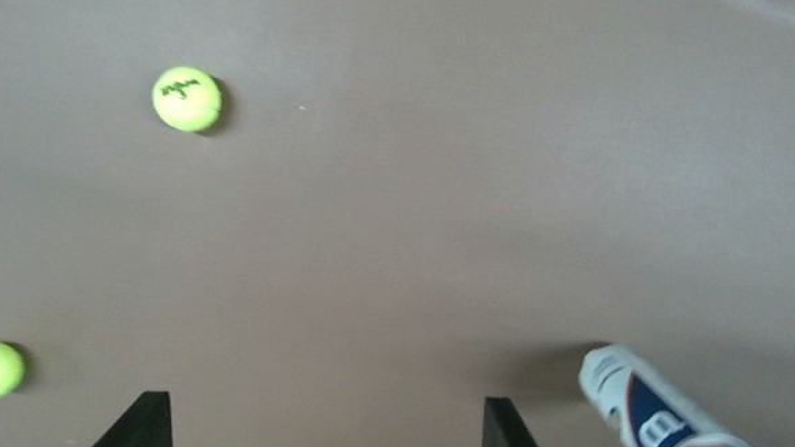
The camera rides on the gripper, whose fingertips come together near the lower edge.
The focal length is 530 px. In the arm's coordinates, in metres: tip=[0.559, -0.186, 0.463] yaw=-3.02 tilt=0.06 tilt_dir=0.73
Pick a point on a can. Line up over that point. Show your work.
Can: pixel (672, 438)
Going straight down, the gripper lands at: (372, 230)
Offset right in the image ≈ 0.258 m
Offset up in the image ≈ -0.158 m
Image right, in the arm's axes = (cos(yaw), sin(yaw)) = (cos(-3.02), sin(-3.02)) = (-0.993, -0.121)
Image up, in the arm's axes = (-sin(yaw), cos(yaw)) = (0.121, -0.993)
Move = offset right * image right + offset up * image up = 0.258 * (-0.993, -0.121) + (-0.158) * (0.121, -0.993) = (-0.275, 0.126) m
Target = tip + move = (0.559, -0.186) + (-0.275, 0.126) = (0.284, -0.060) m
Distance to move = sqrt((-0.275)^2 + 0.126^2) = 0.302 m
Already lined up (within 0.02 m)? 0.302 >= 0.02, so no
